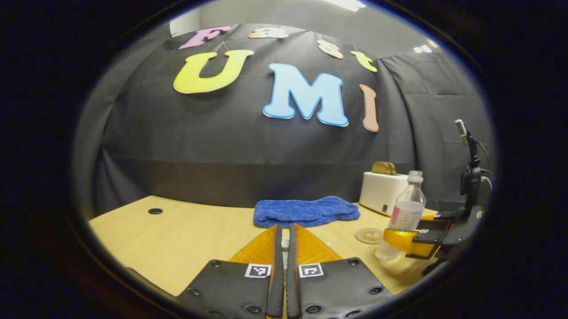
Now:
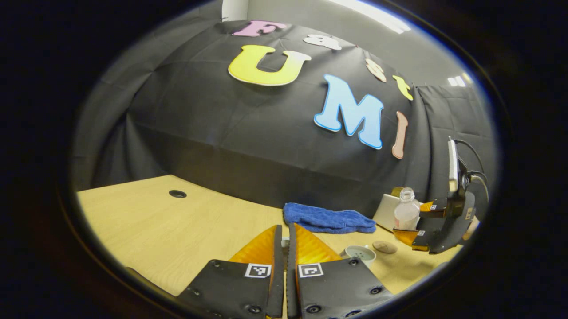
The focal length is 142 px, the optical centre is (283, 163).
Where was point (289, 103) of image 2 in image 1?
[236, 102]
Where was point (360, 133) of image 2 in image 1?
[319, 113]
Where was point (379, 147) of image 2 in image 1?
[345, 124]
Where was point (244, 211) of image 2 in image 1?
[215, 217]
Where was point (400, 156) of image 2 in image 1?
[375, 128]
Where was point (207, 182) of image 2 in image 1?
[181, 195]
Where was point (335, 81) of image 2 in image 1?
[281, 68]
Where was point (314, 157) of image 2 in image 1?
[273, 150]
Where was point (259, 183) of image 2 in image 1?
[225, 187]
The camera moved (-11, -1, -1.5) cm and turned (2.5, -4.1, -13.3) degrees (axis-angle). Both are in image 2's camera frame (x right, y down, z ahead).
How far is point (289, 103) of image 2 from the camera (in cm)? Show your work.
Match in image 1: (236, 102)
Lens distortion: too large to triangulate
Estimated depth ~ 51.5 cm
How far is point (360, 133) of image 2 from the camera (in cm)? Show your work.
Match in image 1: (319, 113)
Lens distortion: too large to triangulate
Estimated depth ~ 56.9 cm
